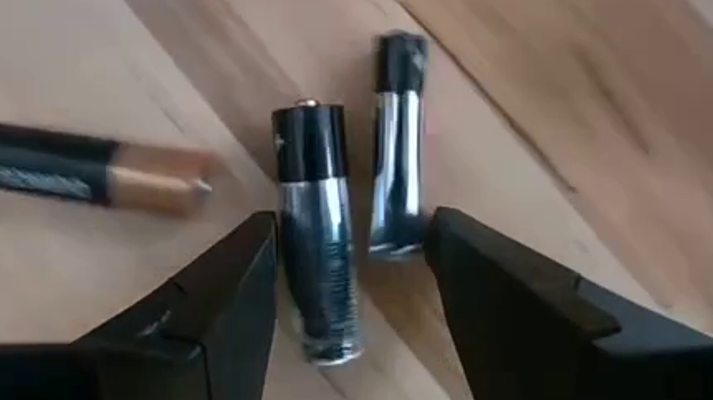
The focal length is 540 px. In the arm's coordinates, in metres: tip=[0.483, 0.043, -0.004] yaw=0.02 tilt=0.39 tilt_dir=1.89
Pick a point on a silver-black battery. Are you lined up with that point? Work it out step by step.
Silver-black battery: pixel (318, 232)
Where the gripper would land: (365, 233)
Offset right in the picture ≈ -0.009 m
Offset up in the picture ≈ 0.002 m
Picture right, in the arm's axes = (cos(yaw), sin(yaw)) = (cos(0.02), sin(0.02)) = (1.000, 0.020)
Picture up, in the arm's axes = (-sin(yaw), cos(yaw)) = (-0.020, 1.000)
Move = offset right × picture right + offset up × picture up = -0.009 × (1.000, 0.020) + 0.002 × (-0.020, 1.000) = (-0.009, 0.002) m
Target = tip + move = (0.483, 0.043) + (-0.009, 0.002) = (0.474, 0.045) m
Distance to move = √((-0.009)² + 0.002²) = 0.009 m
Lined up (within 0.02 m)? 0.009 < 0.02, so yes
